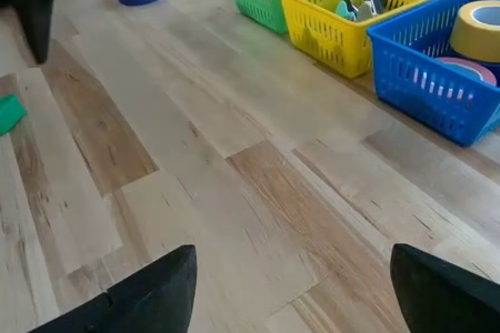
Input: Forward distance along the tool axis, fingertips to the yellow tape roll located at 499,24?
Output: 22.0 cm.
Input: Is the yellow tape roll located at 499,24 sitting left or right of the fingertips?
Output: It's right for the yellow tape roll located at 499,24.
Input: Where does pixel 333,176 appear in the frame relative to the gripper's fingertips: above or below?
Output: In the frame, pixel 333,176 is above the gripper's fingertips.
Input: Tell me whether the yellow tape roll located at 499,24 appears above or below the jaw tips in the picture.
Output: In the picture, the yellow tape roll located at 499,24 is above the jaw tips.
